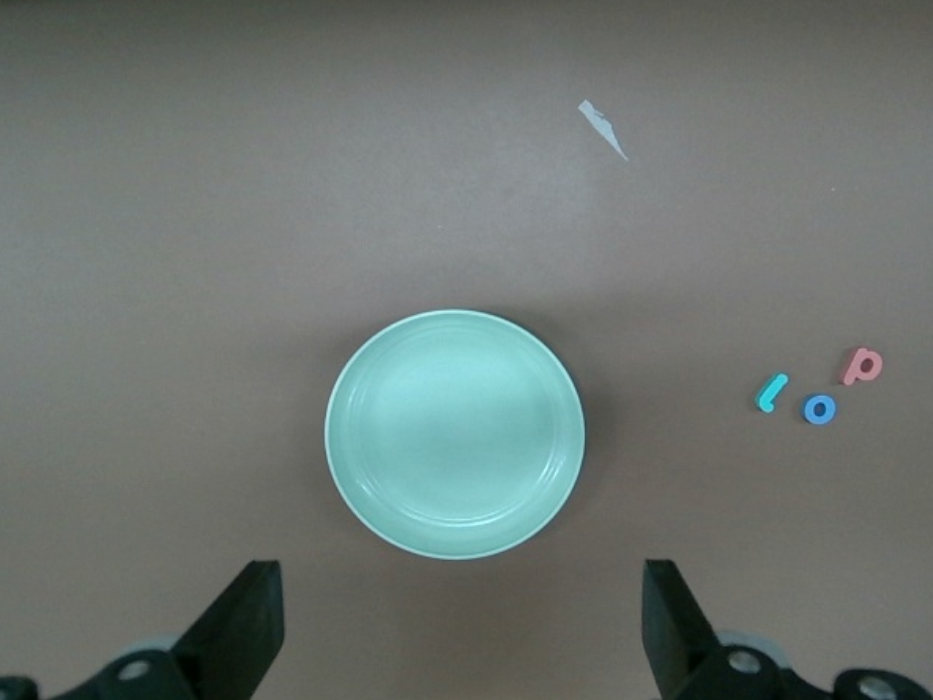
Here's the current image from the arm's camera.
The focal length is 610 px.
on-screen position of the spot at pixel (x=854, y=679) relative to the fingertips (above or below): below
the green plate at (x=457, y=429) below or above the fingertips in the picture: above
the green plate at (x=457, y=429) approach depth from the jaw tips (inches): 12.6
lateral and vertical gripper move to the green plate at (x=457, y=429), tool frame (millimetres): 26 left and 35 down
